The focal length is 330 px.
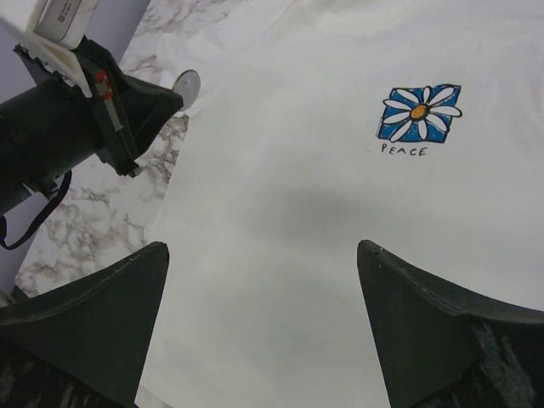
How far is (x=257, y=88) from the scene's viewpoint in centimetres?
50.2

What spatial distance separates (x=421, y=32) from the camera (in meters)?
0.40

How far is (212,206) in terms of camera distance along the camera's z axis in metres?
0.47

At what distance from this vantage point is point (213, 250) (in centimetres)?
44.8

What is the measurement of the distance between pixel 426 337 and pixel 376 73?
39.6 cm

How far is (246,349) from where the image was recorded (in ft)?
1.26

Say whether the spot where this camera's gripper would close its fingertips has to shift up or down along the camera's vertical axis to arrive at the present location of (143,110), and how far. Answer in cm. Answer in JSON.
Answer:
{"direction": "up", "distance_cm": 10.1}

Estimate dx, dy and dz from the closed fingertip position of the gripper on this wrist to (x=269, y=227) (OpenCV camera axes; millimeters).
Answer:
(-1, 7, 270)

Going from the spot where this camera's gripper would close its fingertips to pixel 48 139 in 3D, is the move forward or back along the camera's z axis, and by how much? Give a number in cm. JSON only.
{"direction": "forward", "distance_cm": 6.5}

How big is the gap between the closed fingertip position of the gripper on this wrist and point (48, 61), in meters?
0.17

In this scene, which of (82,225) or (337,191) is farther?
(82,225)

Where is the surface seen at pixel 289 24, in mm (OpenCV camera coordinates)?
(23, -279, 510)

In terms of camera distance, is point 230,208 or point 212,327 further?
point 230,208

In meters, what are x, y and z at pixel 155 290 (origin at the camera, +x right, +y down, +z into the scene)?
(-0.048, 0.034, 0.135)

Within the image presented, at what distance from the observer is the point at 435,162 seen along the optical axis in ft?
1.14

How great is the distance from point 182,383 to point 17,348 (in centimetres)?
40.3

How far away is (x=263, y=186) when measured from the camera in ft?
1.45

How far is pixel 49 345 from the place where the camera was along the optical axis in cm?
7.2

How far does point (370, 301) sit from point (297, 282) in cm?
25.6

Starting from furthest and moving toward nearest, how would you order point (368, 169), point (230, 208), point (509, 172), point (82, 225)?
point (82, 225), point (230, 208), point (368, 169), point (509, 172)

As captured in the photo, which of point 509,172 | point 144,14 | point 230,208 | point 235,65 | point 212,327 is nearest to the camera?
point 509,172

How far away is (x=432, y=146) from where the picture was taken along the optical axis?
354 millimetres

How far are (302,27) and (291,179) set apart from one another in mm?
245

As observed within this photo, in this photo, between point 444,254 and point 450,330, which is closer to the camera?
point 450,330

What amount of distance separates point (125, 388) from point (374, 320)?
89 millimetres

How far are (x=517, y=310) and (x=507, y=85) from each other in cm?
35.3

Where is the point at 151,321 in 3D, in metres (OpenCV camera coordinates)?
(-0.048, 0.045, 0.130)
